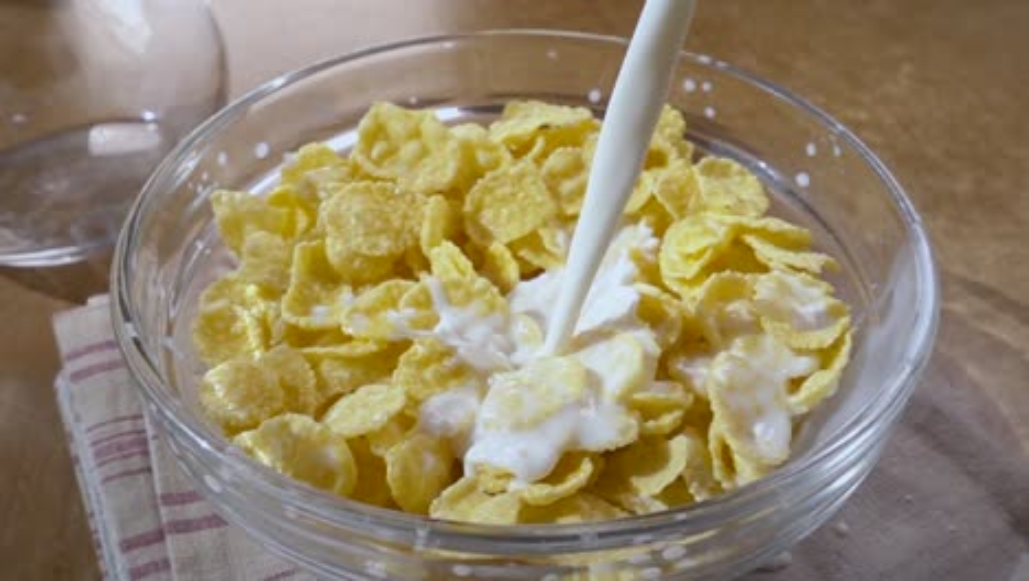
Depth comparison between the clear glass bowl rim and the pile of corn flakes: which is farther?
pile of corn flakes
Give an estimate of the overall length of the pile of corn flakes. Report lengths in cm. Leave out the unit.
12.9
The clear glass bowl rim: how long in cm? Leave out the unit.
14.4
